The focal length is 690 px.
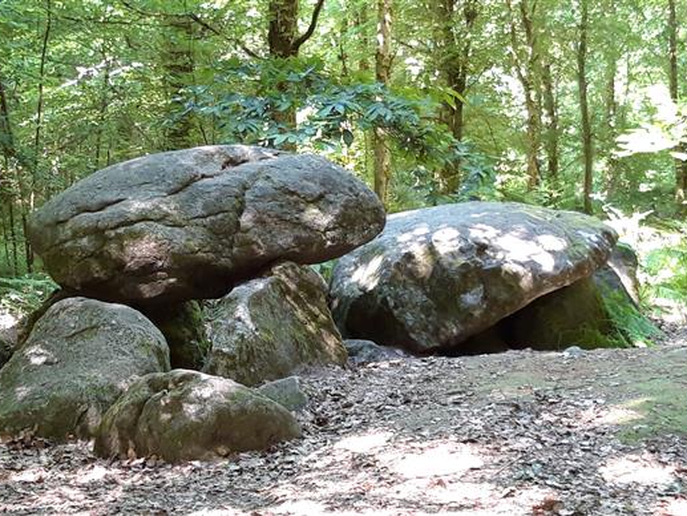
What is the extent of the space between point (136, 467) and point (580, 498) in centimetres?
269

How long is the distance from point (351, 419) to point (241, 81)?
5.46 m

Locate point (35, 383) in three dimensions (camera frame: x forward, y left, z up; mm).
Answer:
(5296, 2457, -1003)

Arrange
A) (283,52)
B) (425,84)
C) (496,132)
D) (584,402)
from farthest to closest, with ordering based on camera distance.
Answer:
(496,132), (425,84), (283,52), (584,402)

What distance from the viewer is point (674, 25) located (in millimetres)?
20175

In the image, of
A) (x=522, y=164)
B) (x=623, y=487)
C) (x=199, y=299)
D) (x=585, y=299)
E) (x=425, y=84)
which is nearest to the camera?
(x=623, y=487)

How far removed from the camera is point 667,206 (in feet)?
69.2

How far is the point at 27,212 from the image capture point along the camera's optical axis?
1114 cm

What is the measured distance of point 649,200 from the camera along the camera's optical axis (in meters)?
21.9

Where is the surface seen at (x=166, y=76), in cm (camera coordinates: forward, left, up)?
(1074, 281, 288)

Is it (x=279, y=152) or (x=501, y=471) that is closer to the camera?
(x=501, y=471)

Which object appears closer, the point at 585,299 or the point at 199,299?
the point at 199,299

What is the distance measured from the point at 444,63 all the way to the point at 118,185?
32.3 ft

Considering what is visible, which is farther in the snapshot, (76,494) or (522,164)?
(522,164)

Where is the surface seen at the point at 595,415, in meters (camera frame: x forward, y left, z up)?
(4.72, -1.65, -1.04)

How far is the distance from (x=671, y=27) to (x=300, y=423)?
19354mm

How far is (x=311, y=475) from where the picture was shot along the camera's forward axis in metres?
4.10

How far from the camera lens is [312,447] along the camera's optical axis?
4638 millimetres

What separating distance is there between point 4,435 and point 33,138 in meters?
8.90

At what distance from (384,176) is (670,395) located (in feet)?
26.0

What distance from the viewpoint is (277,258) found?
7173mm

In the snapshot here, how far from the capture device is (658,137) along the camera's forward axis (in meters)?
10.6

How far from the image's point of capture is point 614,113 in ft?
80.4
